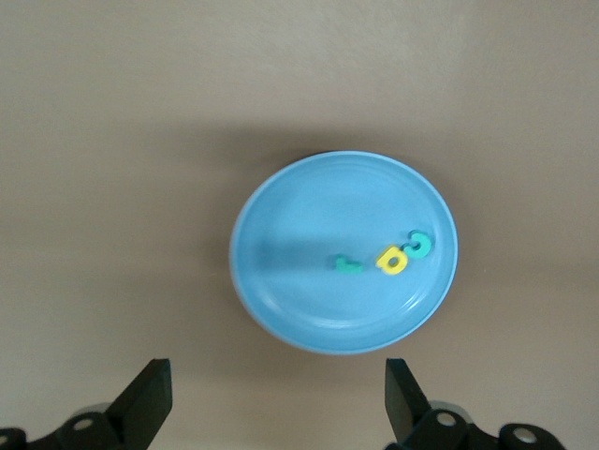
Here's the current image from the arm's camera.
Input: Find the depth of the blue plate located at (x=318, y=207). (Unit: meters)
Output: It's about 0.322 meters away.
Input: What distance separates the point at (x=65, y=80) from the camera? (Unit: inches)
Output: Somewhere near 11.4 inches.
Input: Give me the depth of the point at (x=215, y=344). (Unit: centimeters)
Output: 38.1 centimeters, roughly.
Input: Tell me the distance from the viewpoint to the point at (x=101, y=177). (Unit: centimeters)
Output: Looks like 31.8 centimeters.
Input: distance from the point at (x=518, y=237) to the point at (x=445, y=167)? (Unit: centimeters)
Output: Looks like 10.1 centimeters.
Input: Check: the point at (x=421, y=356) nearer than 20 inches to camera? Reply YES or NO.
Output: YES.
